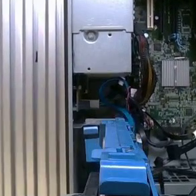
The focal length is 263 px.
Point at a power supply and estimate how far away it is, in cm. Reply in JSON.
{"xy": [99, 39], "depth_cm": 27.9}
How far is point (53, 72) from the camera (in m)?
0.444
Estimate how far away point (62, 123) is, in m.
0.445
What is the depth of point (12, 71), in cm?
44.6
